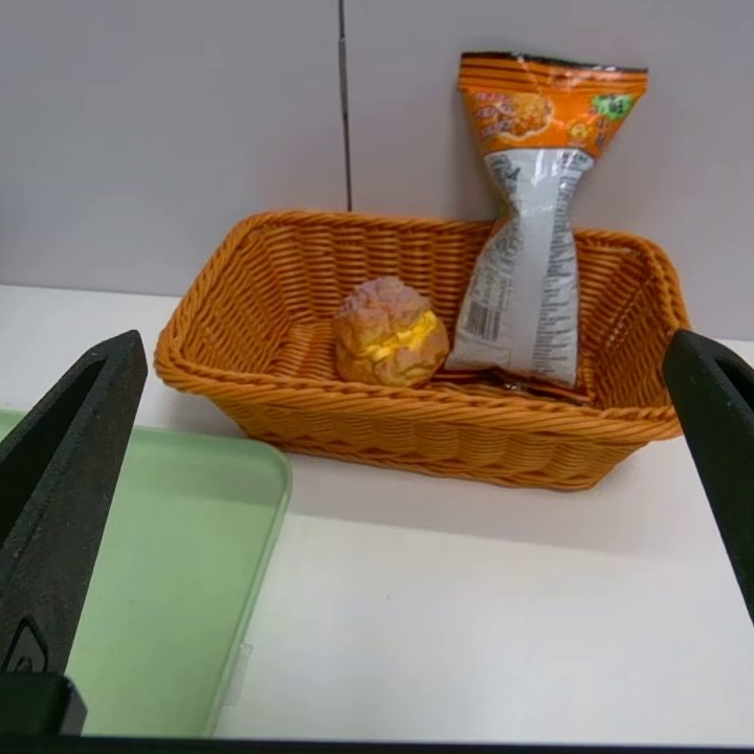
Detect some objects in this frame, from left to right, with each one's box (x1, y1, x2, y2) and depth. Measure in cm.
1. orange wicker basket: [155, 212, 689, 489], 47.7 cm
2. orange snack bag: [445, 52, 647, 387], 38.8 cm

